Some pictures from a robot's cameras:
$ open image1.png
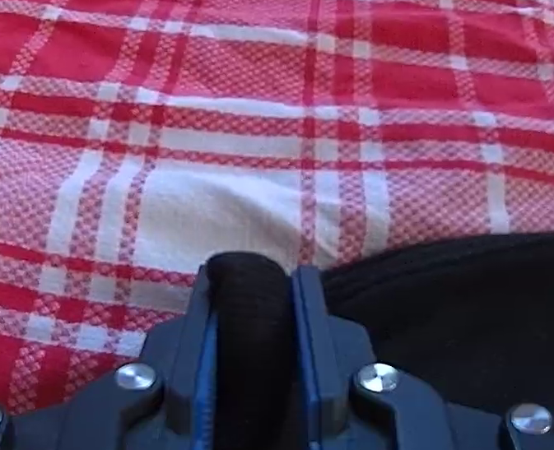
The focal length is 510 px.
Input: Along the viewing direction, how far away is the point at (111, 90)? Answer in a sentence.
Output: The camera is 151 mm from the point at (111, 90).
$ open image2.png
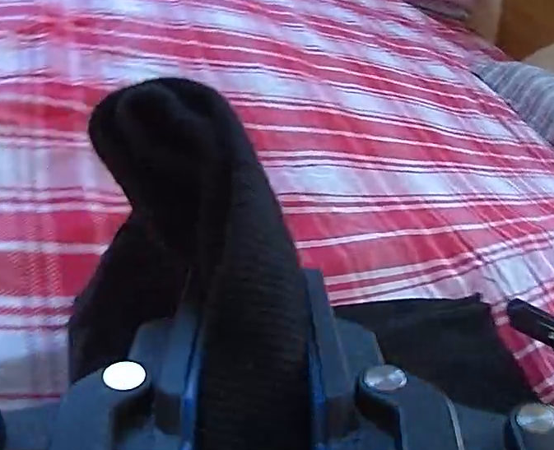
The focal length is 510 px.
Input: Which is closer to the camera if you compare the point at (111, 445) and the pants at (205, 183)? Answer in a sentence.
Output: The point at (111, 445) is closer.
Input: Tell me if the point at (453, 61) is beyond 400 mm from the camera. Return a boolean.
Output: true
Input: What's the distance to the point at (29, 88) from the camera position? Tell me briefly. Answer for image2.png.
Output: 408 mm.
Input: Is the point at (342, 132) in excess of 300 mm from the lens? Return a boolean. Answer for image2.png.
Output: true
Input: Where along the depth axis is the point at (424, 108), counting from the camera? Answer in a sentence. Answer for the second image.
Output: It's roughly 773 mm from the lens.
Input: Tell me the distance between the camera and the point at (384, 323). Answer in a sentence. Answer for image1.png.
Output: It's 121 mm away.
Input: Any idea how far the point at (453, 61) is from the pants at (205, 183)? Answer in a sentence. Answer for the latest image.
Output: It's about 1068 mm.
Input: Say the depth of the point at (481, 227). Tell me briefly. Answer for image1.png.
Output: About 138 mm.
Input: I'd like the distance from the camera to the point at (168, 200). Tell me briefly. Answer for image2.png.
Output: Depth: 132 mm.
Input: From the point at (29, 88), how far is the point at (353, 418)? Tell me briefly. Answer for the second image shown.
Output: 431 mm or so.
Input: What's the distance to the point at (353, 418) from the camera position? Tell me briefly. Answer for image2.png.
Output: Approximately 86 mm.
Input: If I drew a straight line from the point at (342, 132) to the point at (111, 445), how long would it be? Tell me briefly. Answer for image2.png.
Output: Around 554 mm, point to point.
